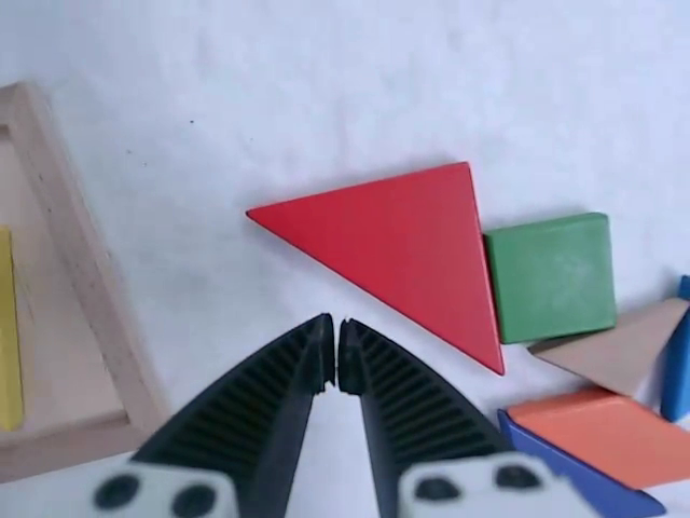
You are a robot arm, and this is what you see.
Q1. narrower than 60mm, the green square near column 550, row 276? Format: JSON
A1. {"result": true}

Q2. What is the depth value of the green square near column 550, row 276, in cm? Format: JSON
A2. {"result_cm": 16}

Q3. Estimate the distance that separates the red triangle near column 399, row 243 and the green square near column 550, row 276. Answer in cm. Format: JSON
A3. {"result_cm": 5}

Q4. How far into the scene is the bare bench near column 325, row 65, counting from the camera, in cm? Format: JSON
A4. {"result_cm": 15}

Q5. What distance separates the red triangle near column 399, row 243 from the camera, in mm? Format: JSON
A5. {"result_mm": 158}

